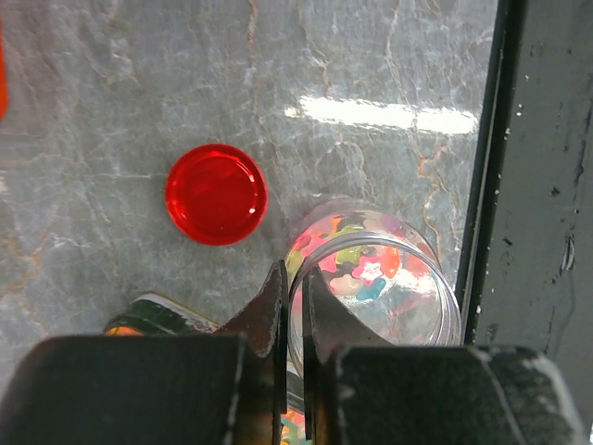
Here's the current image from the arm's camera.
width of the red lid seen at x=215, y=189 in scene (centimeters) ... 6
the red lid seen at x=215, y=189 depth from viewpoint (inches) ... 9
